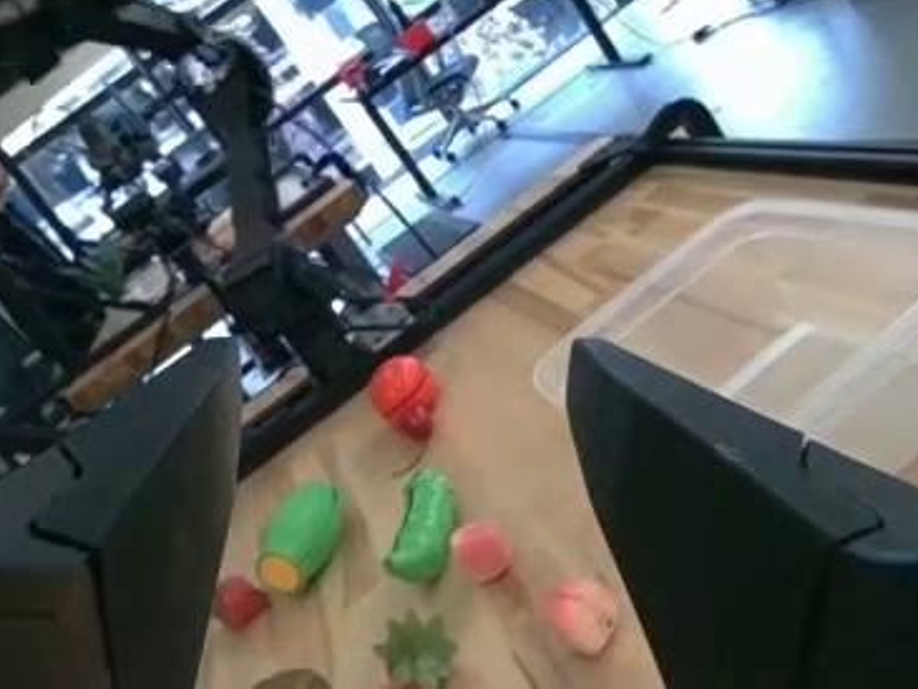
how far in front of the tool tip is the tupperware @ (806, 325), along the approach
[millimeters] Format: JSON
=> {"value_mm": 299}
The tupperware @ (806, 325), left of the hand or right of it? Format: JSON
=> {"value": "right"}
